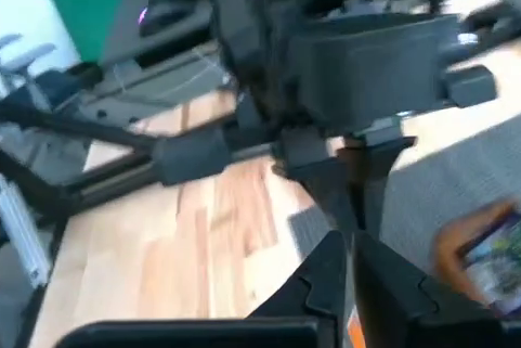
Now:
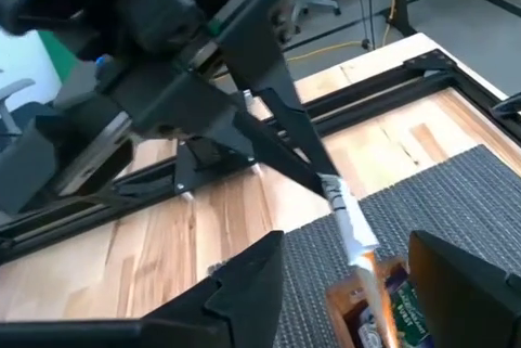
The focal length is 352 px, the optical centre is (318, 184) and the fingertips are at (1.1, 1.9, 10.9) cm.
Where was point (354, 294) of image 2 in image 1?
[460, 238]
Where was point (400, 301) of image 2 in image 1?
[514, 243]
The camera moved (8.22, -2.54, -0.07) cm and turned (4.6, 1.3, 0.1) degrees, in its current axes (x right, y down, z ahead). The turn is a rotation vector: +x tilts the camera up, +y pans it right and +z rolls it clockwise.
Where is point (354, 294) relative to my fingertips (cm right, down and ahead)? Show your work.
Same point in image 1: (460, 238)
Lens distortion: small
Without the rotation = (460, 238) rotated by (-4.6, -1.3, -0.1) degrees = (453, 266)
Shift in x = 453 − 354 = 99 px
Pixels from centre = 453 − 318 = 135 px
Depth = (focal length × move right − pixels from centre × move ahead) / shift = (352 × 8.22 − 135 × (-0.07)) / 99 = (2893.44 − (-9.45)) / 99 = 2902.89 / 99 = 29.3 cm
Right of the camera = (x − centre x) × depth / focal length = (354 − 318) × 29.3 / 352 = 3.0 cm
Down from the camera = (y − centre y) × depth / focal length = (294 − 184) × 29.3 / 352 = 9.2 cm
Offset = (right, down, depth) − fingertips = (3.0, 9.2, 29.3) − (1.1, 1.9, 10.9) = (1.9, 7.3, 18.4) cm
Would closing now pinch that exact spot? no
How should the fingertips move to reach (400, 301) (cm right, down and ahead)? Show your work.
Same point in image 1: (514, 243)
Lens distortion: small
Without the rotation = (514, 243) rotated by (-4.6, -1.3, -0.1) degrees = (507, 271)
Shift in x = 507 − 400 = 107 px
Pixels from centre = 507 − 318 = 189 px
Depth = (focal length × move right − pixels from centre × move ahead) / shift = (352 × 8.22 − 189 × (-0.07)) / 107 = (2893.44 − (-13.23)) / 107 = 2906.67 / 107 = 27.2 cm
Right of the camera = (x − centre x) × depth / focal length = (400 − 318) × 27.2 / 352 = 6.3 cm
Down from the camera = (y − centre y) × depth / focal length = (301 − 184) × 27.2 / 352 = 9.0 cm
Offset = (right, down, depth) − fingertips = (6.3, 9.0, 27.2) − (1.1, 1.9, 10.9) = (5.2, 7.1, 16.3) cm
Would closing now pinch that exact spot? no
